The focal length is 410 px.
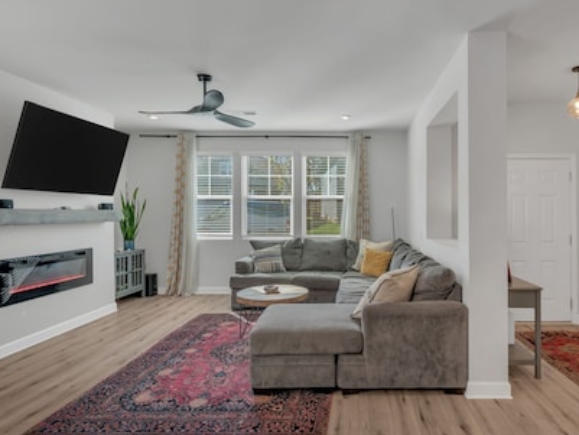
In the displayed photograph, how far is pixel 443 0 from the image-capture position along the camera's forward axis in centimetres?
247

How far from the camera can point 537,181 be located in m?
4.59

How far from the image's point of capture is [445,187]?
4.77m

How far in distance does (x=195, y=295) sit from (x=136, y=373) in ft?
10.6

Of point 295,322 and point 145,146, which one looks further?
point 145,146

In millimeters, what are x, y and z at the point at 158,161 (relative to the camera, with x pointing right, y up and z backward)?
(-2076, 918, -7165)

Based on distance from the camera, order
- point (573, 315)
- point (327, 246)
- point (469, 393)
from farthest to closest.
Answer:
point (327, 246) → point (573, 315) → point (469, 393)

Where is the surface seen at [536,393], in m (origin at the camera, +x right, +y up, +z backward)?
(1.84, -1.31, -2.81)

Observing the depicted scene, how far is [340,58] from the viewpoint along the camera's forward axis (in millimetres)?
3540

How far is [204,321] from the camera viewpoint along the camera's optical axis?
17.3 ft

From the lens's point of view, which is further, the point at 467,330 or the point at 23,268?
the point at 23,268

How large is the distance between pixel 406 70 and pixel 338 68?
2.08 feet

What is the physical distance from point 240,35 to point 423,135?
8.61 ft

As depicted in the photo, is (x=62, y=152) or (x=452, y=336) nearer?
(x=452, y=336)

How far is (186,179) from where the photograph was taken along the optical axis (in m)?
6.94

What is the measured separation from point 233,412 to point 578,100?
3674 mm

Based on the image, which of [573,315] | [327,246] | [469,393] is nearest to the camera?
[469,393]

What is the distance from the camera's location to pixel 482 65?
285 cm

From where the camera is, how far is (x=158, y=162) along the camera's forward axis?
23.5ft

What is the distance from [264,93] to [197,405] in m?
3.18

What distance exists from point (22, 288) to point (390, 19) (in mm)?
4244

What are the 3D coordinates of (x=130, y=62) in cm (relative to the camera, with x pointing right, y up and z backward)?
(-136, 136, -392)

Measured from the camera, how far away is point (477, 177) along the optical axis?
9.38 ft
